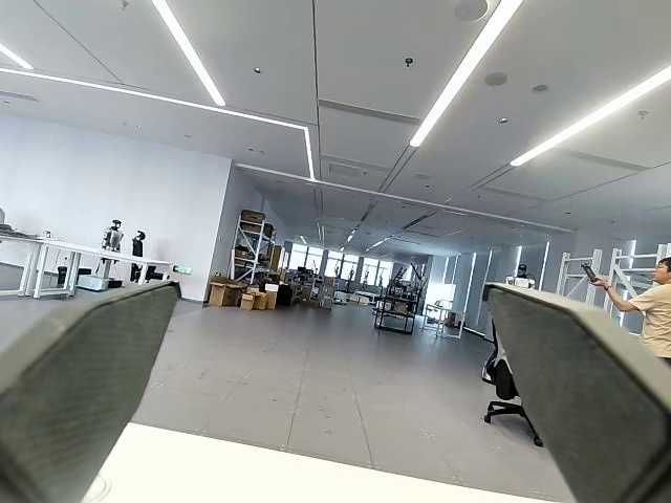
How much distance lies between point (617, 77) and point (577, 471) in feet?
8.952

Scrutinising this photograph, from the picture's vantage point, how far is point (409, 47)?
6.488 ft

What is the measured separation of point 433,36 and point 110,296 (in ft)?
7.696

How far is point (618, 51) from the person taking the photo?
1713 millimetres

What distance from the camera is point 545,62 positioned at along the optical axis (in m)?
1.896

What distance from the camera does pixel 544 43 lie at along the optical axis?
1777 millimetres

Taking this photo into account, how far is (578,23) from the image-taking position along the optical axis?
5.302ft

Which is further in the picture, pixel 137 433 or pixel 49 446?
pixel 137 433

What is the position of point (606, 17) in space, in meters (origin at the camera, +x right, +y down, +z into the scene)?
(1.362, -1.265, 1.546)

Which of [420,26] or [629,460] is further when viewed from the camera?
[420,26]

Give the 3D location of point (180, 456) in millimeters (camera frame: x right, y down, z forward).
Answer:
(-188, 228, 390)

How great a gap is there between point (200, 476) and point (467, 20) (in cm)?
226.4

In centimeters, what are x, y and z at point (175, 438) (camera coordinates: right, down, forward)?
(-21.0, 22.3, 42.1)

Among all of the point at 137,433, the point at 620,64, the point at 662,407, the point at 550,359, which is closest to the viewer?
the point at 662,407

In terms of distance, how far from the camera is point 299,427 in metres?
1.803

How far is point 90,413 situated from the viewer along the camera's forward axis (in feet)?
0.192

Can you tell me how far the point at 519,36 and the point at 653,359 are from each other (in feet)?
7.831

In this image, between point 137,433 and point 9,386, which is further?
point 137,433

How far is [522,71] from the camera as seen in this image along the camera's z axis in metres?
2.007

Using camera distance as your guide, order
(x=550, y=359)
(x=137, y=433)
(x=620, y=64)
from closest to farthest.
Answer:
(x=550, y=359), (x=137, y=433), (x=620, y=64)

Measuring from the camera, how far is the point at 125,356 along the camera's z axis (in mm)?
68

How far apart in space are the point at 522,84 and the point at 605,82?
0.465 m
